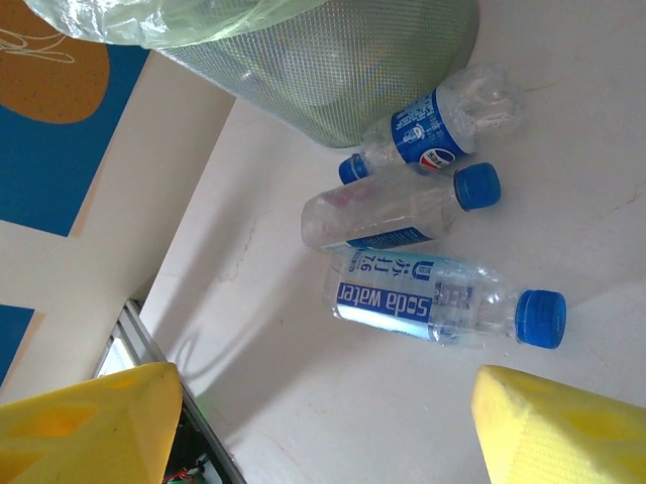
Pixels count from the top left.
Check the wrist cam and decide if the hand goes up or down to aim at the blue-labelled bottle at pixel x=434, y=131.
up

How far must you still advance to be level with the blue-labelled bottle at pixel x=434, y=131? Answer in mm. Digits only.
225

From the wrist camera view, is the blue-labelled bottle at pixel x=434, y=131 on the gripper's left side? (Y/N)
N

